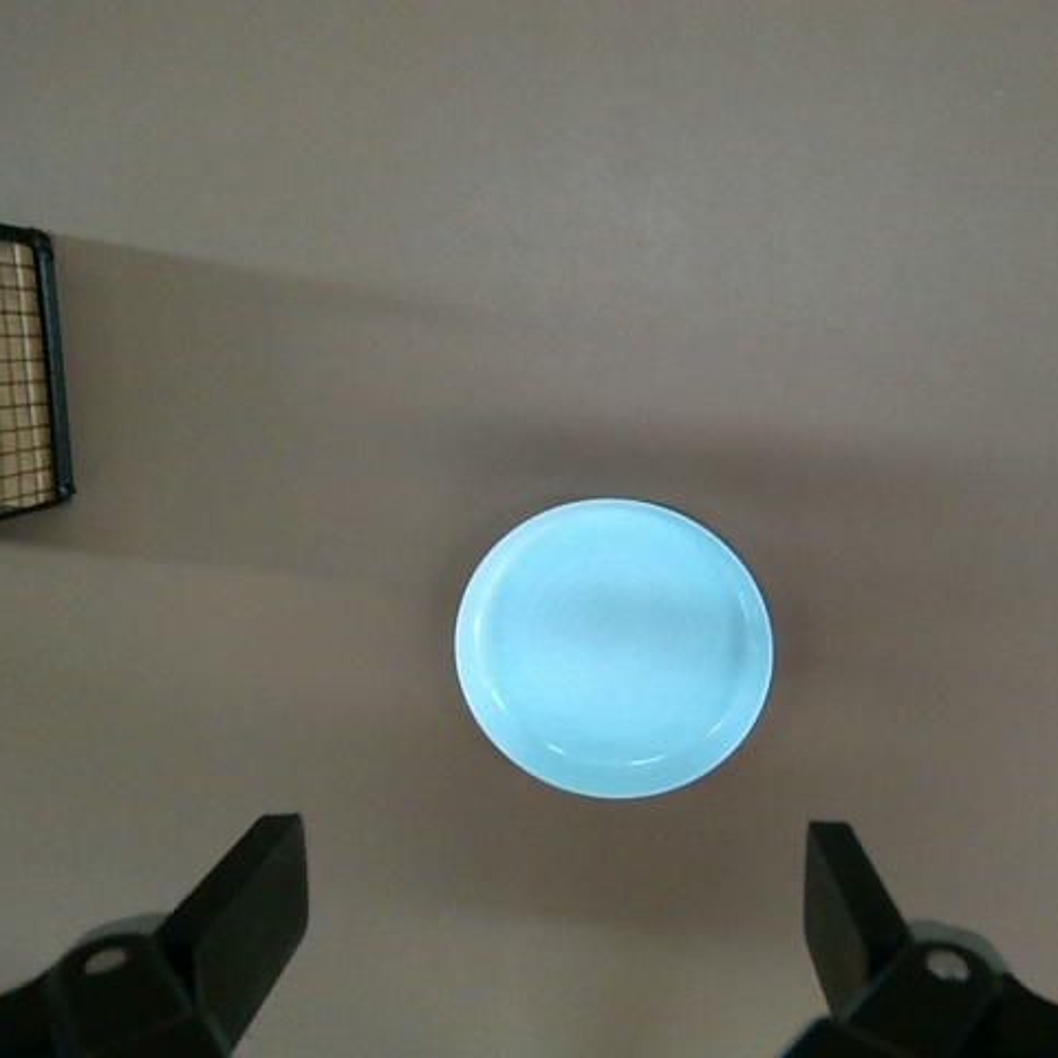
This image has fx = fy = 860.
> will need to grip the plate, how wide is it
18.8 cm.
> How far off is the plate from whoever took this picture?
51.2 cm.
